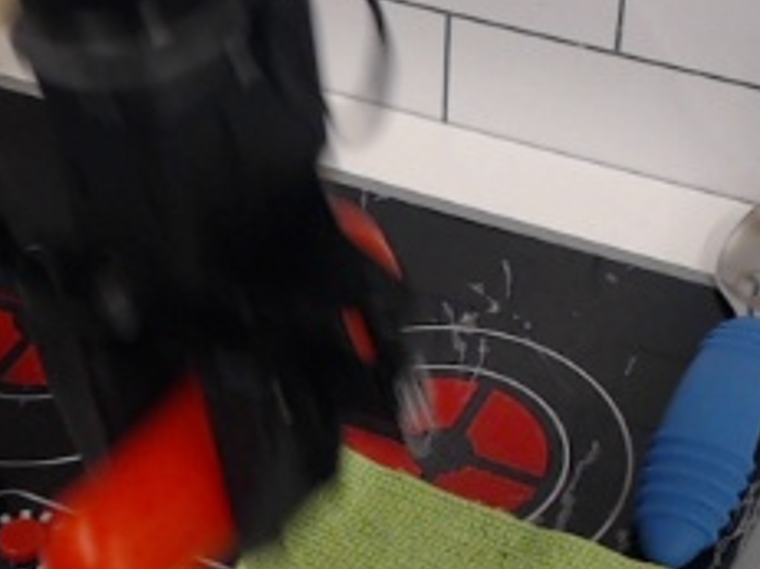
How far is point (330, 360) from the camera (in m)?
0.365
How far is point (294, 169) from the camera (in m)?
0.368
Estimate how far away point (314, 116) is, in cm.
37.9
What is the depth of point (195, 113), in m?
0.346
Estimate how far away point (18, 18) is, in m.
0.331
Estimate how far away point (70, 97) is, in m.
0.348
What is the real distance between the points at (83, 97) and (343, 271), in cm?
5.4
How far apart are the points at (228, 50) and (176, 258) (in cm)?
4.9
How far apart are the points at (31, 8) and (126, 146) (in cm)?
3.0
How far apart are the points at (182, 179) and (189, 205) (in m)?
0.006
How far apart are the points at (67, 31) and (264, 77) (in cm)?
4.7
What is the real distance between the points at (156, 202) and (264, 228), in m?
0.020
